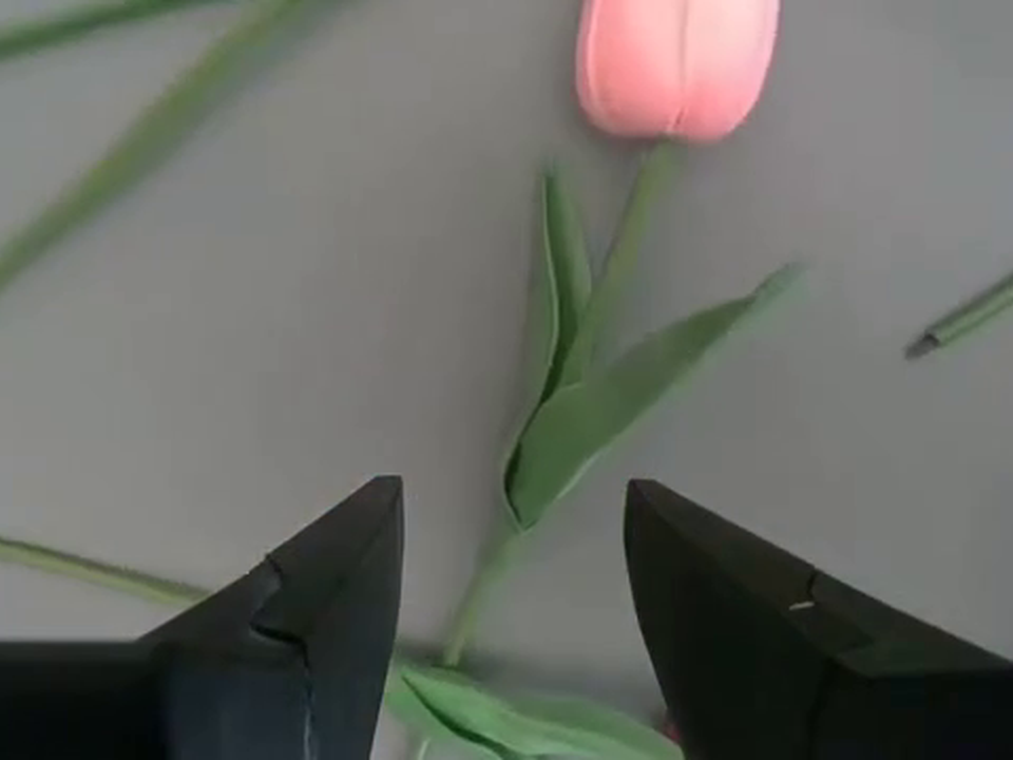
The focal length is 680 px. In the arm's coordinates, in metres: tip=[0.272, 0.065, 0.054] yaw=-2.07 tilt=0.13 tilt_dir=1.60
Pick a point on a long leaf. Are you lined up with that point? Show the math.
Long leaf: pixel (589, 412)
Where the gripper would land: (527, 364)
Gap right in the image ≈ 0.015 m
Gap up in the image ≈ -0.011 m
Image right, in the arm's axes = (cos(yaw), sin(yaw)) = (cos(-2.07), sin(-2.07)) = (-0.479, -0.878)
Image up, in the arm's axes = (-sin(yaw), cos(yaw)) = (0.878, -0.479)
Move = gap right × image right + gap up × image up = 0.015 × (-0.479, -0.878) + (-0.011) × (0.878, -0.479) = (-0.017, -0.008) m
Target = tip + move = (0.272, 0.065) + (-0.017, -0.008) = (0.255, 0.057) m
Length of the move = √((-0.017)² + (-0.008)²) = 0.019 m
Lined up (within 0.02 m)? 0.019 < 0.02, so yes
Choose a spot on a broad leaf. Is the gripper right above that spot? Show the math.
Broad leaf: pixel (532, 727)
Where the gripper would land: (527, 364)
Gap right in the image ≈ 0.007 m
Gap up in the image ≈ -0.107 m
Image right, in the arm's axes = (cos(yaw), sin(yaw)) = (cos(-2.07), sin(-2.07)) = (-0.479, -0.878)
Image up, in the arm's axes = (-sin(yaw), cos(yaw)) = (0.878, -0.479)
Move = gap right × image right + gap up × image up = 0.007 × (-0.479, -0.878) + (-0.107) × (0.878, -0.479) = (-0.097, 0.045) m
Target = tip + move = (0.272, 0.065) + (-0.097, 0.045) = (0.175, 0.110) m
Length of the move = √((-0.097)² + 0.045²) = 0.107 m
Lined up (within 0.02 m)? 0.107 ≥ 0.02, so no
